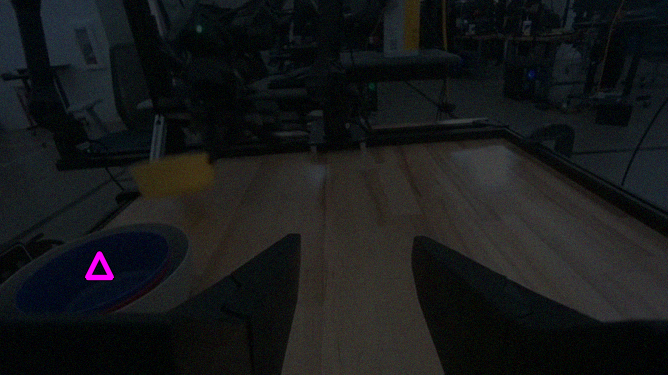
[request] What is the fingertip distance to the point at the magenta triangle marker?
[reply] 36.7 cm
